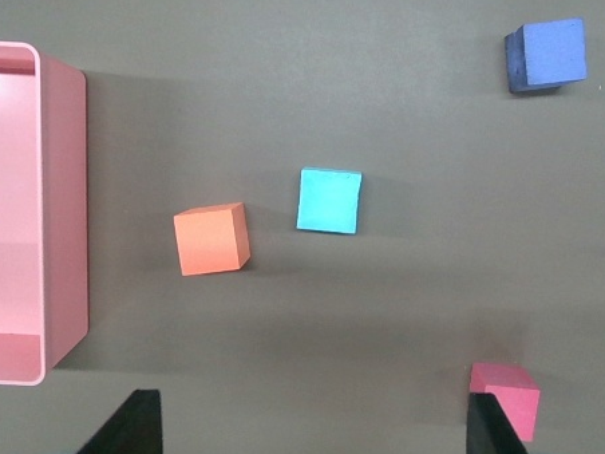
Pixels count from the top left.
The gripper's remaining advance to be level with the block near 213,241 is 35.4 centimetres.
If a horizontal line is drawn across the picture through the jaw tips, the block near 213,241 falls above it.
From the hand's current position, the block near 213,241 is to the left.
